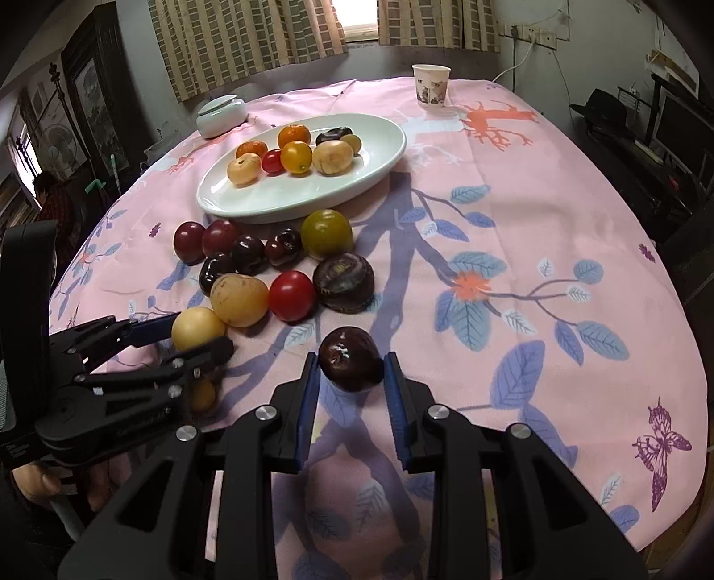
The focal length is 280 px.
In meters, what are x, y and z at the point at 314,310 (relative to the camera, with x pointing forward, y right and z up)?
(0.187, -0.027, -0.013)

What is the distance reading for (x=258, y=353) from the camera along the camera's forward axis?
172 mm

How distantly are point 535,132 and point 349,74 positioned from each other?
1006 mm

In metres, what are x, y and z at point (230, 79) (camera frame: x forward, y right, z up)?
(0.938, -0.601, 1.038)

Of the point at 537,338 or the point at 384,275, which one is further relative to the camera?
the point at 384,275

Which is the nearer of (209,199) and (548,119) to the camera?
(209,199)

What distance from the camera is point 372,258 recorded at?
0.207m

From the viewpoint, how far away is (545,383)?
0.123 meters

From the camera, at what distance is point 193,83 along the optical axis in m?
0.898

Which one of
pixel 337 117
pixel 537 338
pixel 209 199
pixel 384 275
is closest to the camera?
pixel 537 338

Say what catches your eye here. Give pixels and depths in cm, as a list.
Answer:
- pink flowered cloth (514, 215): 20.9 cm
- dark purple fruit (350, 357): 11.5 cm

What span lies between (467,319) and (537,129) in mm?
384

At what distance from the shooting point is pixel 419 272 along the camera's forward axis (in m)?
0.191

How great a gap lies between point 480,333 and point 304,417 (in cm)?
11.9

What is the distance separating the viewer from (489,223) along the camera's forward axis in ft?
0.695

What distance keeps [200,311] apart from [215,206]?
0.536 ft

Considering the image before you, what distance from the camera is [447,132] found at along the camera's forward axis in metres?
0.325

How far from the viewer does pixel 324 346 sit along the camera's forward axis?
0.123m
